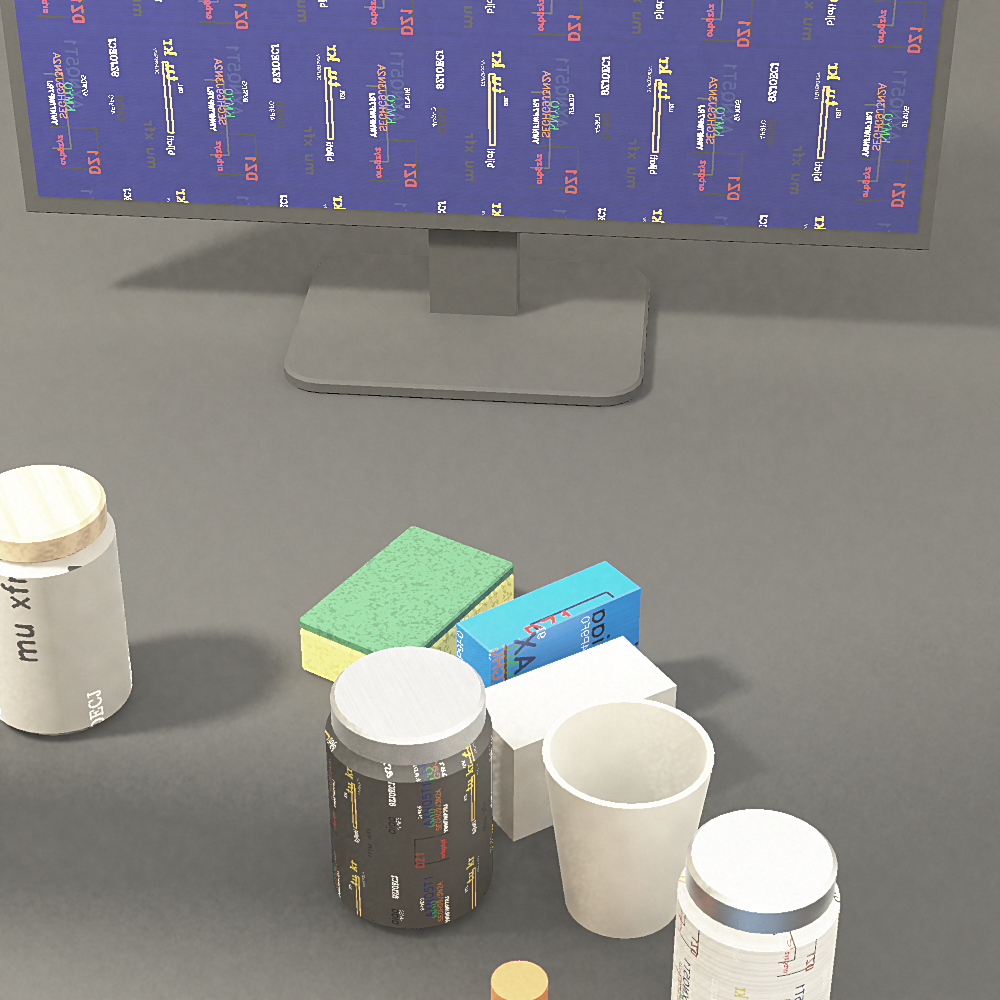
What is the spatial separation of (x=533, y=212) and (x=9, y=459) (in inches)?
13.66

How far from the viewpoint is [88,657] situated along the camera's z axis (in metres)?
1.077

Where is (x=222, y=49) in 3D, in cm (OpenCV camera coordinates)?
(-16.4, -26.7, 133.9)

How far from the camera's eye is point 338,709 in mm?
946

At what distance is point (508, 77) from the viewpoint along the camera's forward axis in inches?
52.44

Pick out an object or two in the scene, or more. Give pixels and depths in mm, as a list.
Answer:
- jar [410,787]: 939 mm

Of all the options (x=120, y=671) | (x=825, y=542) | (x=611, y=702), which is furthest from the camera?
(x=825, y=542)

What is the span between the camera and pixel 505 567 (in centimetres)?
116.4

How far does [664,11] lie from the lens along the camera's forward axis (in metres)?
1.301

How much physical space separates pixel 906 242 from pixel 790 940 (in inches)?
23.96

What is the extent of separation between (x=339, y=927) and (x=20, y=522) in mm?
239

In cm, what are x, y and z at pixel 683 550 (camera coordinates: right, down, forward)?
(10.0, 2.8, 123.3)

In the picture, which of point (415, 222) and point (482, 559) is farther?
point (415, 222)

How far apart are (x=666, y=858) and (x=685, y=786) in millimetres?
42

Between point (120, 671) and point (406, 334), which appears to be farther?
point (406, 334)

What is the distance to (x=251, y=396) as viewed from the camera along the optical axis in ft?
4.491

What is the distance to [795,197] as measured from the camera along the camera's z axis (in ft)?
4.453

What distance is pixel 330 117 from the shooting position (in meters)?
1.357
